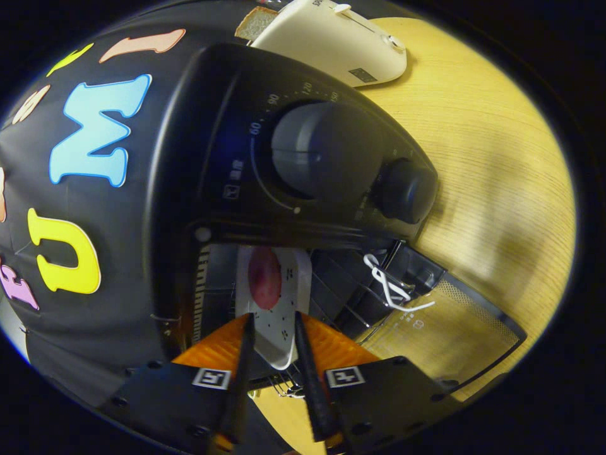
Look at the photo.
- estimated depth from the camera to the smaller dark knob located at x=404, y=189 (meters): 0.079
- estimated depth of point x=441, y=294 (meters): 0.109
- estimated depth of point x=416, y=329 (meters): 0.117
